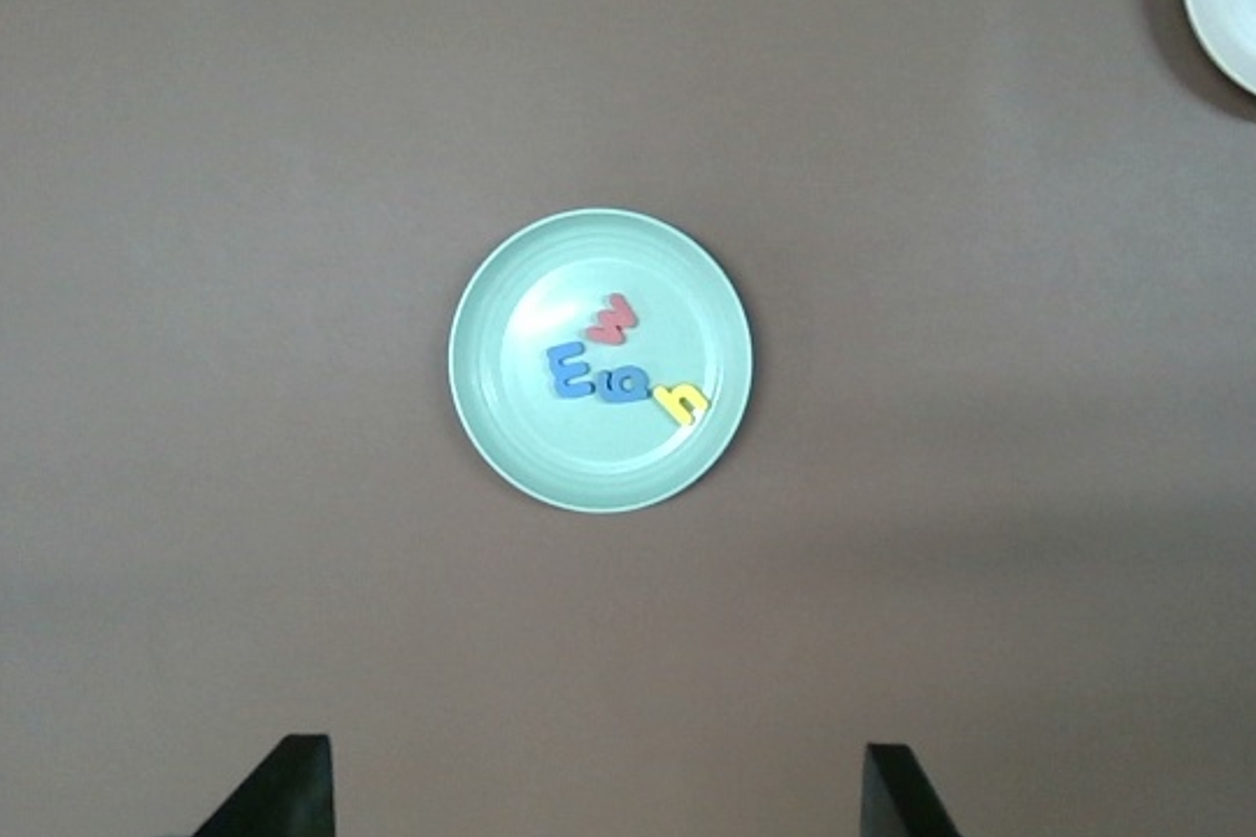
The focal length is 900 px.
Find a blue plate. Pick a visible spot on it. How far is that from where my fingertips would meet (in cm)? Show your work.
Where the fingertips would meet: pixel (599, 787), depth ≈ 16.4 cm
Blue plate: pixel (598, 354), depth ≈ 61.1 cm
Forward = object depth - fingertip depth = 61.1 - 16.4 = 44.7 cm
Right of the fingertips ≈ -2.8 cm
Down from the fingertips ≈ -12.5 cm
Straight-line distance = √(forward² + right² + down²) = √(44.7² + (-2.8)² + (-12.5)²) = 46.5 cm
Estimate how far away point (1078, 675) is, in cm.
64.0
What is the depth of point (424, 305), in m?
0.61
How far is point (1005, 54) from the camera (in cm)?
58.6
